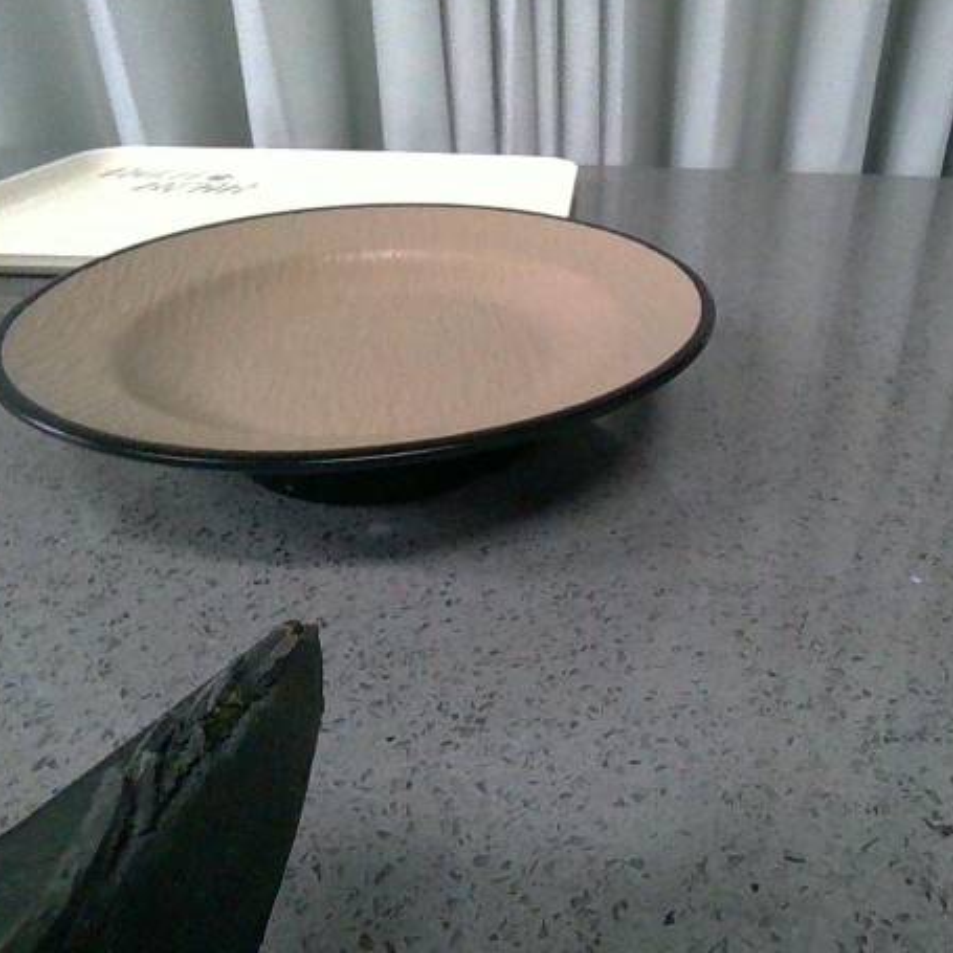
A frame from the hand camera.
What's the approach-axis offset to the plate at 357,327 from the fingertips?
22.7 cm

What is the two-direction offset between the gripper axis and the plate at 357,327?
left by 9.2 cm, down by 4.7 cm

